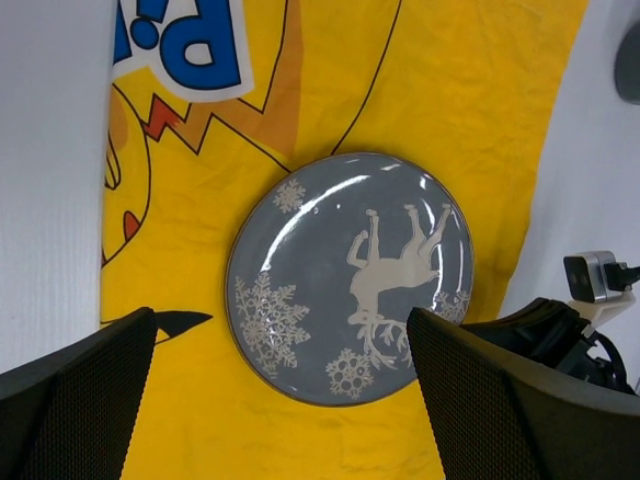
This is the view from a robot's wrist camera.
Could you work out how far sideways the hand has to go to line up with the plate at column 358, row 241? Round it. right by 6cm
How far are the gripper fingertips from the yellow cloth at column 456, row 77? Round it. 30cm
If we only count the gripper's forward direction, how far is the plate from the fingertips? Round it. 16cm
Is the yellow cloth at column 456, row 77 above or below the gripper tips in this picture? above
